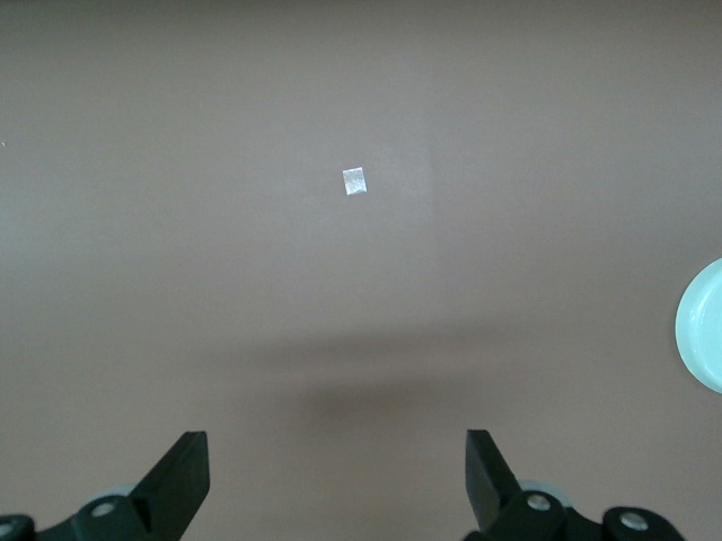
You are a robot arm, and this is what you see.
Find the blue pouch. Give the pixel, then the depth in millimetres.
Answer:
not in view
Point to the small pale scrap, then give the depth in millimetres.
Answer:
[355, 182], 520 millimeters
